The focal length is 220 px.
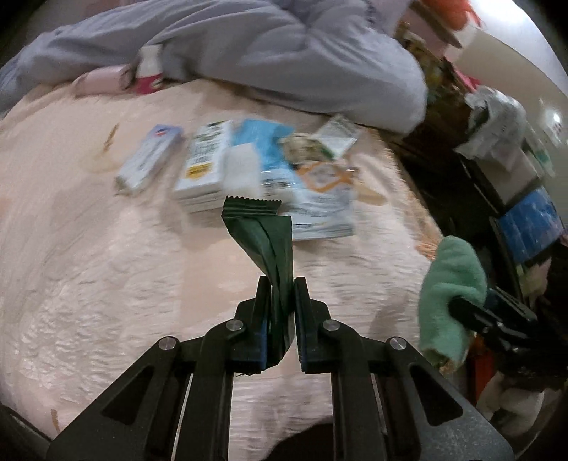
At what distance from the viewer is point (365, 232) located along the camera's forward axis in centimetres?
26.2

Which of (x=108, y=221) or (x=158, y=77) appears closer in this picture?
(x=108, y=221)

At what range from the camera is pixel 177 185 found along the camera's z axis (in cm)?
19.3

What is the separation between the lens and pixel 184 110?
0.292m

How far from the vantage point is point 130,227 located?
186 mm

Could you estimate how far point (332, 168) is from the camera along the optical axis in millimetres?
259

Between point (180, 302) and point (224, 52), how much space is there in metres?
0.377

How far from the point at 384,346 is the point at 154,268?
18.9 centimetres

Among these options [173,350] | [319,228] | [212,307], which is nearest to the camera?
[173,350]

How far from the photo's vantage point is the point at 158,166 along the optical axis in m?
0.226

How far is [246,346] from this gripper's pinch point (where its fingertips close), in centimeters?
6.0

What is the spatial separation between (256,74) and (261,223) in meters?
0.327

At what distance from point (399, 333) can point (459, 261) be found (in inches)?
4.08

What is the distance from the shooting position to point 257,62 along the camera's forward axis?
272 mm

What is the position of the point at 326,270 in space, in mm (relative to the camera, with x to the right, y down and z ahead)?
(47, 39, 219)

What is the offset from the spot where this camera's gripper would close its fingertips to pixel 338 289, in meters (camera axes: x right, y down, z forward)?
(0.058, 0.023, 0.077)

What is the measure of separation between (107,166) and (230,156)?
0.180 m

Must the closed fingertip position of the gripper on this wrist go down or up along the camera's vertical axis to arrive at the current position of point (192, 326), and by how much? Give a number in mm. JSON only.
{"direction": "down", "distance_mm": 42}

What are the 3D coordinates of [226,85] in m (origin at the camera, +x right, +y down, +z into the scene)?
(-0.104, -0.280, 0.342)

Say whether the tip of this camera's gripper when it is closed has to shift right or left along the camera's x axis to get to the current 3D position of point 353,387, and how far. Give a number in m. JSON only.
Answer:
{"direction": "right", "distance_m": 0.021}

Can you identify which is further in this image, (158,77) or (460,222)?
(460,222)

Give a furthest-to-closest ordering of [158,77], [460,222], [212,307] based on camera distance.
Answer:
[460,222], [158,77], [212,307]

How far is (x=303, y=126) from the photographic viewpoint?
0.345 metres

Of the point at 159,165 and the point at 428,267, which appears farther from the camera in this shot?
the point at 428,267

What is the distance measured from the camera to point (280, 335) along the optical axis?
0.093 metres

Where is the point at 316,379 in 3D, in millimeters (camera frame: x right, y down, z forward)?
(28, 119, 145)

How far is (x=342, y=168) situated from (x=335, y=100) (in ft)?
0.485
